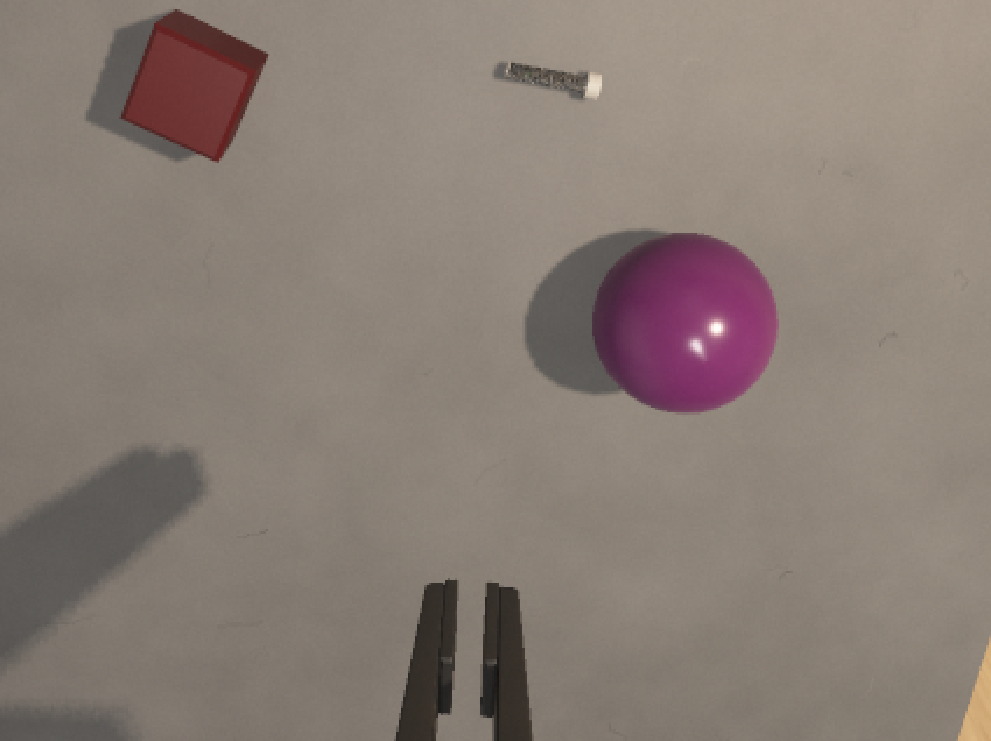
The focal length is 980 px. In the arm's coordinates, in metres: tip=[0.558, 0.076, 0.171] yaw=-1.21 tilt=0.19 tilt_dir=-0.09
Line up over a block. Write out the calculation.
Block: at (194, 85)
Where the gripper would land: (448, 310)
Gap right in the picture ≈ -0.055 m
Gap up in the picture ≈ 0.061 m
Picture right, in the arm's axes = (cos(yaw), sin(yaw)) = (cos(-1.21), sin(-1.21)) = (0.353, -0.936)
Picture up, in the arm's axes = (-sin(yaw), cos(yaw)) = (0.936, 0.353)
Move = gap right × picture right + gap up × picture up = -0.055 × (0.353, -0.936) + 0.061 × (0.936, 0.353) = (0.038, 0.073) m
Goal = tip + move = (0.558, 0.076) + (0.038, 0.073) = (0.596, 0.149) m
Length of the move = √(0.038² + 0.073²) = 0.082 m
Lined up already (within 0.02 m)? 0.082 ≥ 0.02, so no
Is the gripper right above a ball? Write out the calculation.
Ball: at (684, 322)
Where the gripper would land: (448, 310)
Gap right in the picture ≈ 0.049 m
Gap up in the picture ≈ 0.016 m
Picture right, in the arm's axes = (cos(yaw), sin(yaw)) = (cos(-1.21), sin(-1.21)) = (0.353, -0.936)
Picture up, in the arm's axes = (-sin(yaw), cos(yaw)) = (0.936, 0.353)
Move = gap right × picture right + gap up × picture up = 0.049 × (0.353, -0.936) + 0.016 × (0.936, 0.353) = (0.032, -0.040) m
Goal = tip + move = (0.558, 0.076) + (0.032, -0.040) = (0.590, 0.036) m
Length of the move = √(0.032² + (-0.040)²) = 0.051 m
Lined up (within 0.02 m)? 0.051 ≥ 0.02, so no
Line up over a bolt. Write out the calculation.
Bolt: at (553, 78)
Where the gripper would land: (448, 310)
Gap right in the picture ≈ 0.022 m
Gap up in the picture ≈ 0.061 m
Picture right, in the arm's axes = (cos(yaw), sin(yaw)) = (cos(-1.21), sin(-1.21)) = (0.353, -0.936)
Picture up, in the arm's axes = (-sin(yaw), cos(yaw)) = (0.936, 0.353)
Move = gap right × picture right + gap up × picture up = 0.022 × (0.353, -0.936) + 0.061 × (0.936, 0.353) = (0.065, 0.001) m
Goal = tip + move = (0.558, 0.076) + (0.065, 0.001) = (0.623, 0.077) m
Length of the move = √(0.065² + 0.001²) = 0.065 m
Lined up already (within 0.02 m)? 0.065 ≥ 0.02, so no
